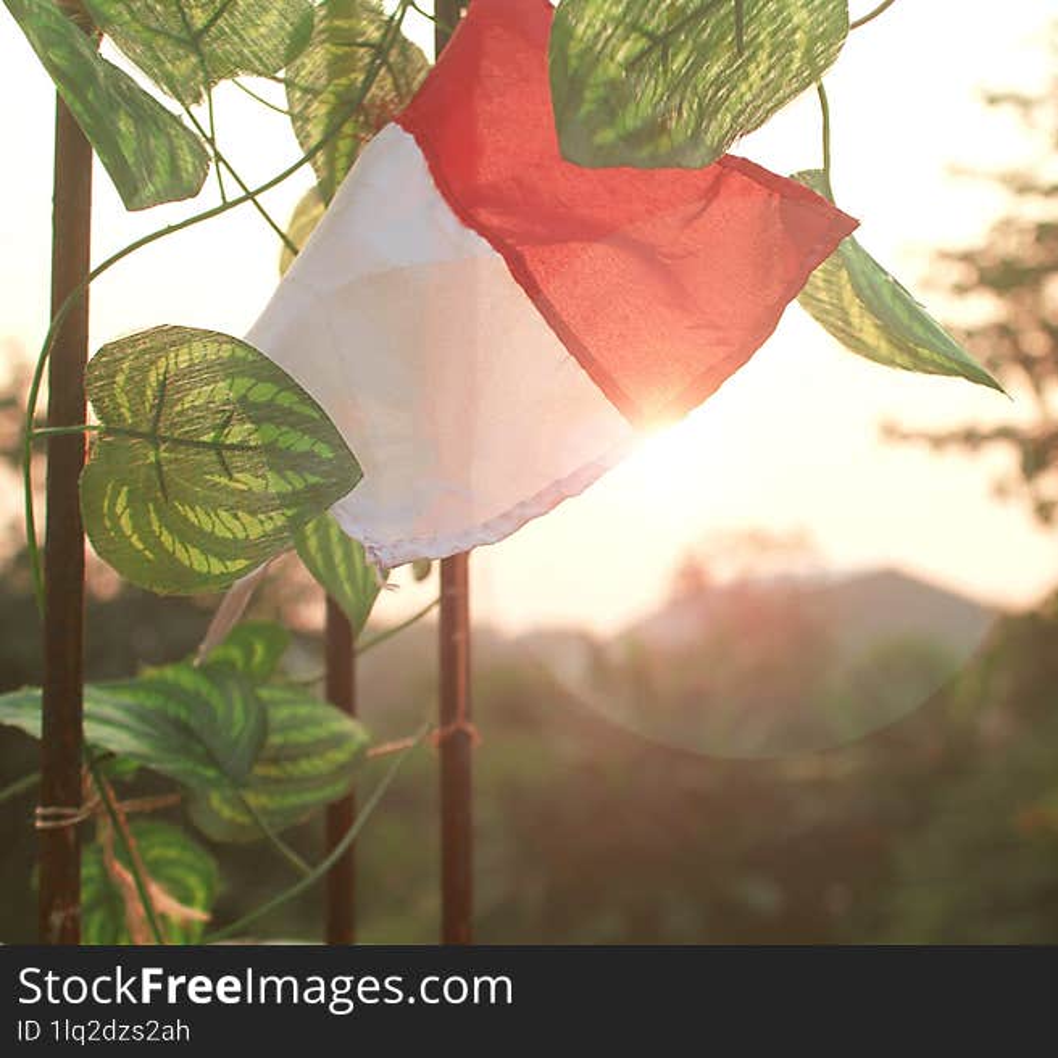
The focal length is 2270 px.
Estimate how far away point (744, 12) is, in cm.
56.0
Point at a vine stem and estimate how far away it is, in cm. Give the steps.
Location: (331, 853)
Edge pixels: (215, 942), (429, 724)
Apparent span = √((429 - 215)² + (942 - 724)²) = 305 px
Real span ≈ 9.7 cm
Depth = focal length × real span / apparent span = 2270 × 9.7 / 305 = 72.2 cm
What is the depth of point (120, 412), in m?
0.593
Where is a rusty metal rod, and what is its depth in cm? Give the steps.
Location: (342, 805)
Edge pixels: (333, 599), (339, 941)
Apparent span = √((339 - 333)² + (941 - 599)²) = 342 px
Real span ≈ 11.7 cm
Depth = focal length × real span / apparent span = 2270 × 11.7 / 342 = 77.7 cm
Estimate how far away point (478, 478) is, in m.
0.627
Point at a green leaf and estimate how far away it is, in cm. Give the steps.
Location: (202, 460)
Edge pixels: (99, 350), (289, 547)
Apparent span = √((289 - 99)² + (547 - 350)²) = 274 px
Real span ≈ 7.1 cm
Depth = focal length × real span / apparent span = 2270 × 7.1 / 274 = 58.8 cm
